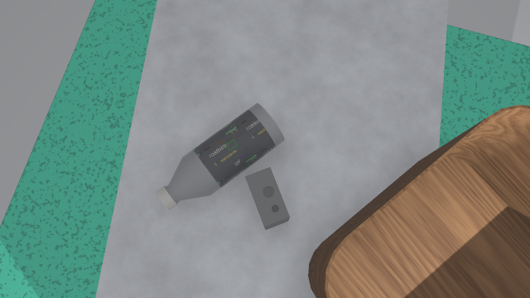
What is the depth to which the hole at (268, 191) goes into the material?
about 0.4 cm
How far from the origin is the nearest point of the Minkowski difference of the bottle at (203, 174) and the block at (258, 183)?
about 1.5 cm
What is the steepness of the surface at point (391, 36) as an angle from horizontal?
about 0 degrees
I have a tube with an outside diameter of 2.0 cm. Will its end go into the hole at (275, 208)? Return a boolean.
false
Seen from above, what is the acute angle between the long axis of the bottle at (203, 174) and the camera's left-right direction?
about 37 degrees
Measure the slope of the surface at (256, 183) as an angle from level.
about 0 degrees
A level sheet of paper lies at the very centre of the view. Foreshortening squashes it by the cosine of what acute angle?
about 12 degrees
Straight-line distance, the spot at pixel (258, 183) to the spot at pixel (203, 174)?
about 7.3 cm
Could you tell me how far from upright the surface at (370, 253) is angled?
about 90 degrees
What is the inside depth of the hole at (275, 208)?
about 0.5 cm
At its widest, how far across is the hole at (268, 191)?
about 1.4 cm
